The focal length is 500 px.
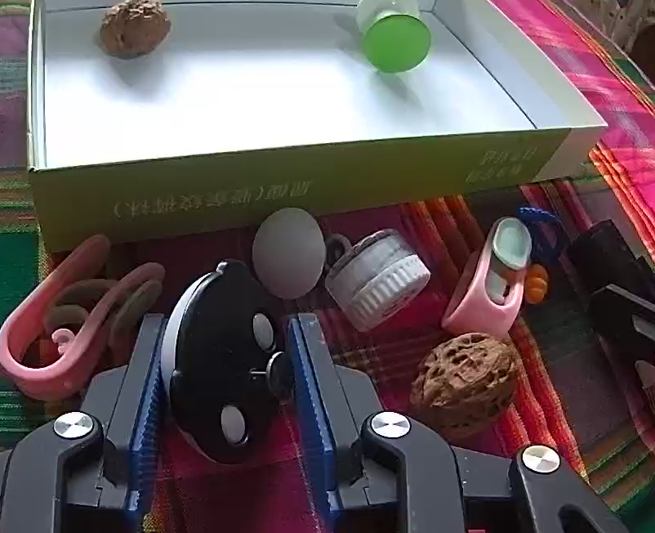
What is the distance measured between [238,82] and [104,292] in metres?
0.116

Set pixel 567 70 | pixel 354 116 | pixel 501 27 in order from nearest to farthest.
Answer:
pixel 354 116 → pixel 501 27 → pixel 567 70

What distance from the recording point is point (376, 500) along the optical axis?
0.235 ft

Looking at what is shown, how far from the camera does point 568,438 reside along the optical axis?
0.154 meters

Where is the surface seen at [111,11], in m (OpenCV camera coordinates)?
(-0.085, -0.103, 0.171)

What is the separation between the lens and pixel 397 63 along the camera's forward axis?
0.229 metres

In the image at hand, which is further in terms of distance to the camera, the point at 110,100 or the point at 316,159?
the point at 110,100

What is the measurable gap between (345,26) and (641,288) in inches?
7.66

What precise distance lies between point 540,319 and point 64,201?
16.5 centimetres

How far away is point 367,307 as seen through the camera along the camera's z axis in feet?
0.449

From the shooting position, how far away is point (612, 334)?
0.546ft

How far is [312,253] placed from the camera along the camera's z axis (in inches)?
5.39

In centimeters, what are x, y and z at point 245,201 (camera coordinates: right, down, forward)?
(-2.4, -1.9, 14.8)

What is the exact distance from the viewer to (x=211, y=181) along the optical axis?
0.134m

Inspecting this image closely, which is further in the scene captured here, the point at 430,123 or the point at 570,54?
the point at 570,54

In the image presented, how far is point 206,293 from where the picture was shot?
4.06 inches

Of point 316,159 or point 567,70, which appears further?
point 567,70

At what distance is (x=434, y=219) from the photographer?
0.189 meters

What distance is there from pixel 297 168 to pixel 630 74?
38.8cm

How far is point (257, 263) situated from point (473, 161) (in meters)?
0.091

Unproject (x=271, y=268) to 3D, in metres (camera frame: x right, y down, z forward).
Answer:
(-0.015, 0.001, 0.138)

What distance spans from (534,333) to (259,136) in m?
0.127

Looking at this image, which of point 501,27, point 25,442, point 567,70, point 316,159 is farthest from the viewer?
point 567,70
